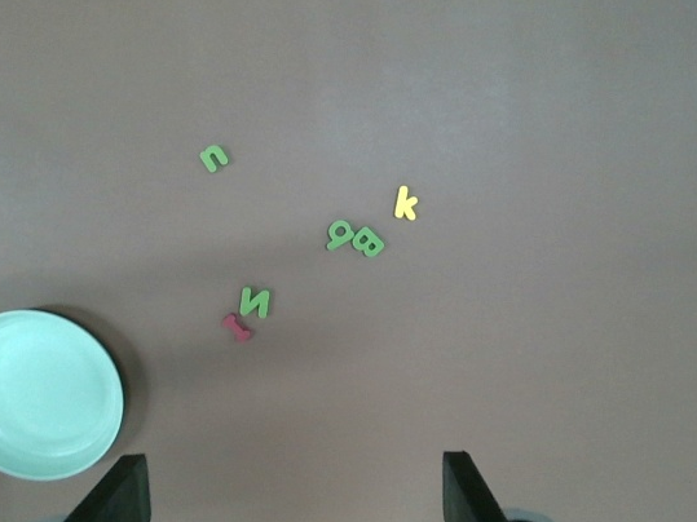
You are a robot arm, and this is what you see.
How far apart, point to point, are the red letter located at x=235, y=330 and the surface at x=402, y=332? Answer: 18.5 centimeters.
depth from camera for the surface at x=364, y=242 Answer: 54.2 centimeters.
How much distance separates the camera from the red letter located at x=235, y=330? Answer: 54.6 centimeters.
